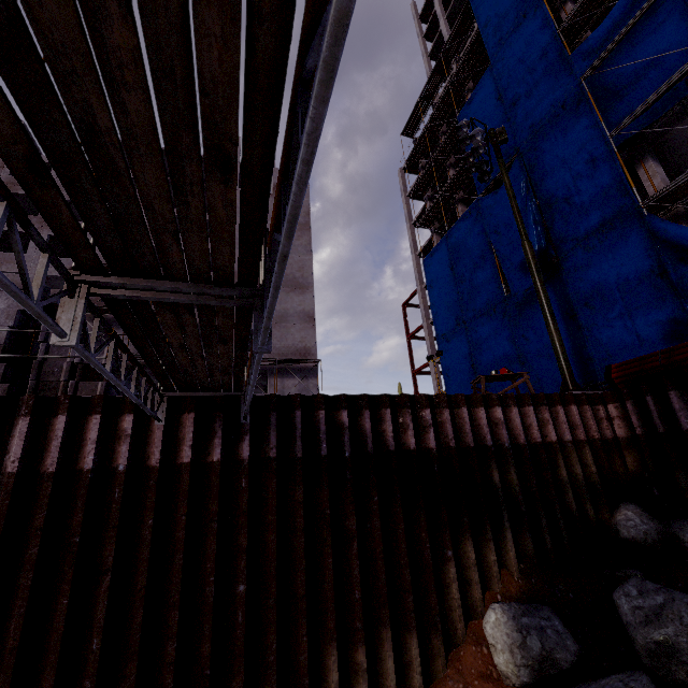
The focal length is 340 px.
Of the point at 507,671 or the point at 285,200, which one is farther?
the point at 507,671

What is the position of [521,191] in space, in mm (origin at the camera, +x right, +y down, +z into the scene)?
(10473, -8954, 20250)

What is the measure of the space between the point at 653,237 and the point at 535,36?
1496 centimetres

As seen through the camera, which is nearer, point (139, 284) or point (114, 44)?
point (114, 44)

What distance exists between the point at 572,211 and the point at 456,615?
18.6 m

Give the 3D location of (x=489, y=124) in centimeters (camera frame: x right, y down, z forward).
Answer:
(996, -1504, 2353)

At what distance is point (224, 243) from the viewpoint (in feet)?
8.11

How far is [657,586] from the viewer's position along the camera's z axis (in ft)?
18.1

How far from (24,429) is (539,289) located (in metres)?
13.7

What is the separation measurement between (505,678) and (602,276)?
53.2 ft

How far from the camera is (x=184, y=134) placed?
5.57 ft

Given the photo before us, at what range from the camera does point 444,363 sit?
27.5 m

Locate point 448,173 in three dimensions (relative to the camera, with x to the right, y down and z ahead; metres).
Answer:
(9.35, -15.20, 30.69)

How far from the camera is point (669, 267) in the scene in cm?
1340

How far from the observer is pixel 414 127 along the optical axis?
36.4m

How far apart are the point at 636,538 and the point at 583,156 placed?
57.2 feet

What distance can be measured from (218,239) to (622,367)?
11064mm

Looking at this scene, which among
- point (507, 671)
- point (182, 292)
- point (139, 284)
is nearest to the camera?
point (139, 284)

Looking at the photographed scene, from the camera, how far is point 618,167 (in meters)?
15.3

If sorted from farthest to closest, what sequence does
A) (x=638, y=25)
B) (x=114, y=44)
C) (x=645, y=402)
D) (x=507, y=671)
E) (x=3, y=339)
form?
(x=638, y=25) → (x=645, y=402) → (x=3, y=339) → (x=507, y=671) → (x=114, y=44)

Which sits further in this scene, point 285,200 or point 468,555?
point 468,555

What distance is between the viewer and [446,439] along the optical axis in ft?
25.7

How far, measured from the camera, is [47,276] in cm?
2989
